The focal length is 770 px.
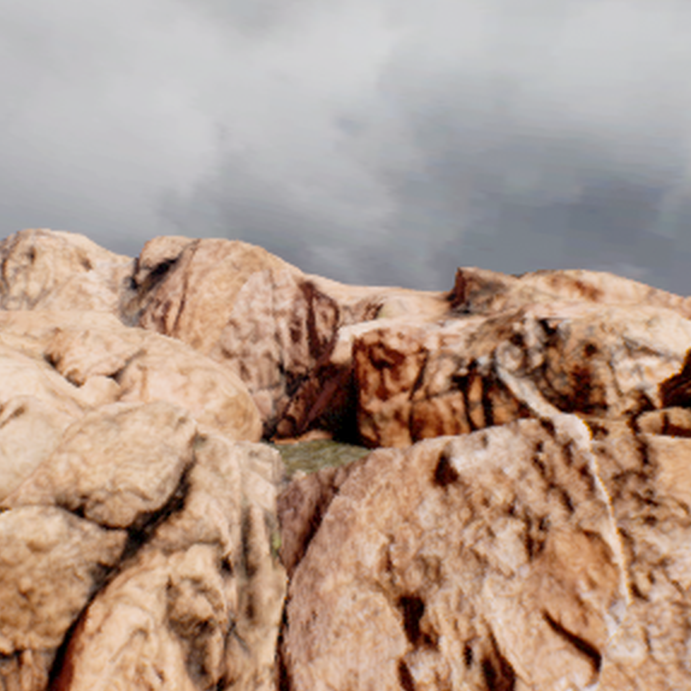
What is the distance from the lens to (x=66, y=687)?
34.4 ft

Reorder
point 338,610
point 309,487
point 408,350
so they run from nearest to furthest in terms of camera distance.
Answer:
point 338,610 → point 309,487 → point 408,350

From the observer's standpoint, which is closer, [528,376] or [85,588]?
[85,588]

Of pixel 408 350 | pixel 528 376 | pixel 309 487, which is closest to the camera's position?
pixel 309 487

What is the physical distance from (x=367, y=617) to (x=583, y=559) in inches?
132

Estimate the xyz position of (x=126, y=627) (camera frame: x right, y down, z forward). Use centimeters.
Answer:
(-304, 380, 1073)

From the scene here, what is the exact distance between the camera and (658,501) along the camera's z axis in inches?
576

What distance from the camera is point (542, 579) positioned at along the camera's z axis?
11986mm

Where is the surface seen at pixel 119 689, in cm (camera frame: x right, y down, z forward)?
(-300, 444, 1032)

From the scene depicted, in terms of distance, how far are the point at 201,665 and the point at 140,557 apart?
1.77 metres

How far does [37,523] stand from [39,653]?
71.5 inches

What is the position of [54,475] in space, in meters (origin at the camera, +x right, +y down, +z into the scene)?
(-4.80, 2.10, 12.47)

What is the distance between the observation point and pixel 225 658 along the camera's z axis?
11.8 metres

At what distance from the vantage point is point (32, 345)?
74.4 m

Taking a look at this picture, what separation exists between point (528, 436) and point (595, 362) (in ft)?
176

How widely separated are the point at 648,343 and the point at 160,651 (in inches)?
2395

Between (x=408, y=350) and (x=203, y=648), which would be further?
(x=408, y=350)

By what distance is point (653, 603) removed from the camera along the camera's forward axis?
13.7m

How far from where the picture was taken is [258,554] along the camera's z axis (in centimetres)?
1325

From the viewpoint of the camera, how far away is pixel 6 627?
11.7 m

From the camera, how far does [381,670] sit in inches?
473

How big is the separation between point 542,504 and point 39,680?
7950mm

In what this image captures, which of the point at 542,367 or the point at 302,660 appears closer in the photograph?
the point at 302,660
